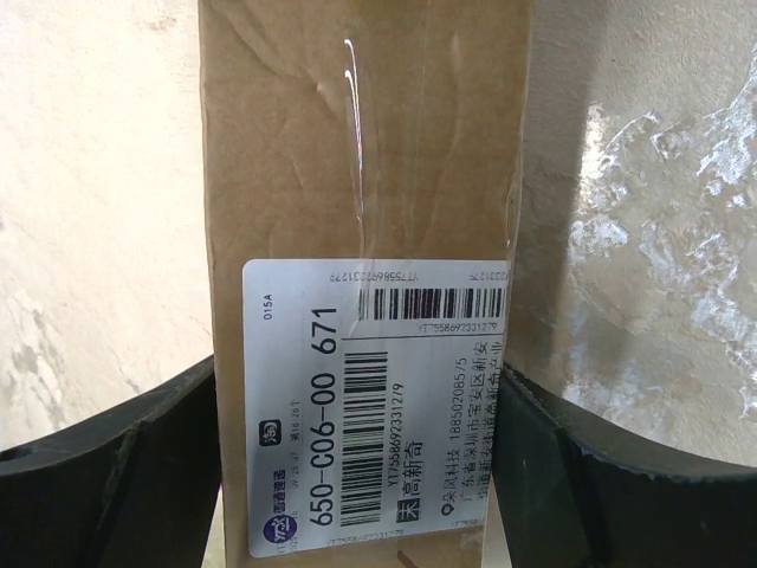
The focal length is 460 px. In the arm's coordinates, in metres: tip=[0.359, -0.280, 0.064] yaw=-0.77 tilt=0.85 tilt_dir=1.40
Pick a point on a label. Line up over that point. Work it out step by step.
Label: at (374, 355)
Where the gripper would land: (360, 363)
Gap right in the image ≈ 0.021 m
Gap up in the image ≈ 0.013 m
Image right, in the arm's axes = (cos(yaw), sin(yaw)) = (cos(-0.77), sin(-0.77)) = (0.718, -0.696)
Image up, in the arm's axes = (-sin(yaw), cos(yaw)) = (0.696, 0.718)
Move = gap right × image right + gap up × image up = 0.021 × (0.718, -0.696) + 0.013 × (0.696, 0.718) = (0.024, -0.005) m
New position = tip + move = (0.359, -0.280) + (0.024, -0.005) = (0.383, -0.285) m
Distance to move = √(0.024² + (-0.005)²) = 0.025 m
Lined up already (within 0.02 m)? 0.025 ≥ 0.02, so no
